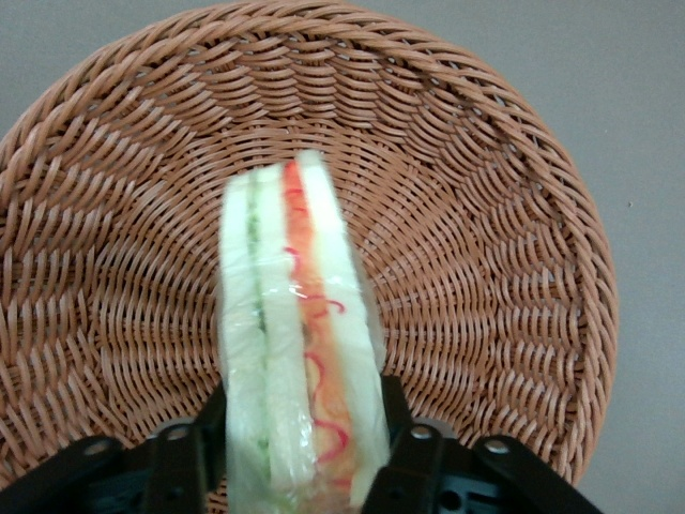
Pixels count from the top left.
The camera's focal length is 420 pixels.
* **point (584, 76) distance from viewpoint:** 233 millimeters
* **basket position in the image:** (481, 245)
